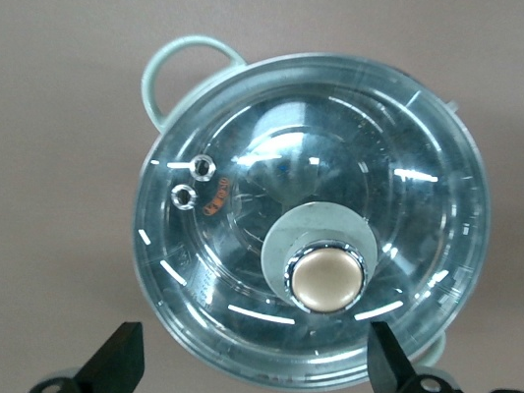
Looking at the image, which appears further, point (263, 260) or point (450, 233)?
point (450, 233)

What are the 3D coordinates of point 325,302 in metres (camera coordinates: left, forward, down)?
(-0.034, 0.205, 0.057)

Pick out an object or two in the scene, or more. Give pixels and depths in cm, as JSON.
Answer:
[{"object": "copper-topped knob", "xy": [326, 279], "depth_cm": 20.2}]

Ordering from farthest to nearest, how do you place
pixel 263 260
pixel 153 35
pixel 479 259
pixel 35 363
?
pixel 35 363 > pixel 153 35 > pixel 479 259 > pixel 263 260

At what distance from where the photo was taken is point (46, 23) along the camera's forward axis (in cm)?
34.2

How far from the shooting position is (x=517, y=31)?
13.83 inches

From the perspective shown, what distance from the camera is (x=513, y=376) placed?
1.494ft

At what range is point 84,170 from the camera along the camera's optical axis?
14.86 inches

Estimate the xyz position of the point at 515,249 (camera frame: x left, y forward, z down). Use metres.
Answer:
(-0.283, 0.411, 0.059)

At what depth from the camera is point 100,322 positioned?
1.381ft

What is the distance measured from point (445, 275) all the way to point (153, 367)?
13.06 inches

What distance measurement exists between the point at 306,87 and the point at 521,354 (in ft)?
1.434

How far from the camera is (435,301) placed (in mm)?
279

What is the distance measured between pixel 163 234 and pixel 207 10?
0.209m

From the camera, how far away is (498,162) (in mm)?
385

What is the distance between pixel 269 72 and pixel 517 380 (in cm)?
48.9

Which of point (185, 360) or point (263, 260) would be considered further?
point (185, 360)

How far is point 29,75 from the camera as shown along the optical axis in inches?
13.90
